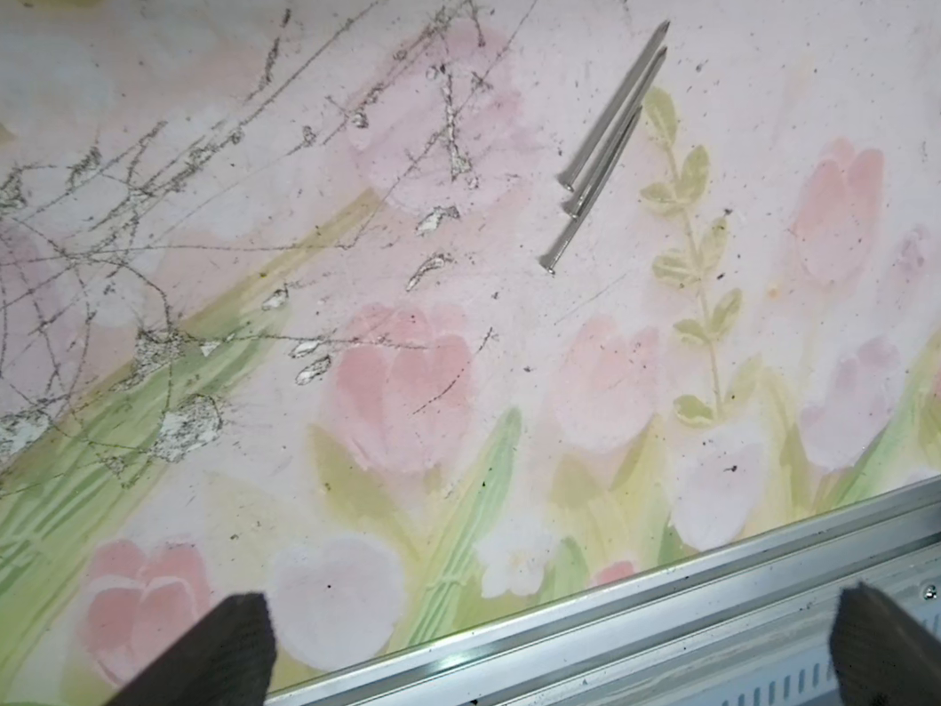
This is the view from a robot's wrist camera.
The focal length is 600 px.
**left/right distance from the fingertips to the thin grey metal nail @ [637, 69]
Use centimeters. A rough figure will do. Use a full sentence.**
The horizontal offset in the image from the tool tip to the thin grey metal nail @ [637, 69] is 3 centimeters to the right.

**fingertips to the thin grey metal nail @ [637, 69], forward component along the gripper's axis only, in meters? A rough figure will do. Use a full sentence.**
The remaining forward travel before the fingers are even with the thin grey metal nail @ [637, 69] is 0.19 meters.

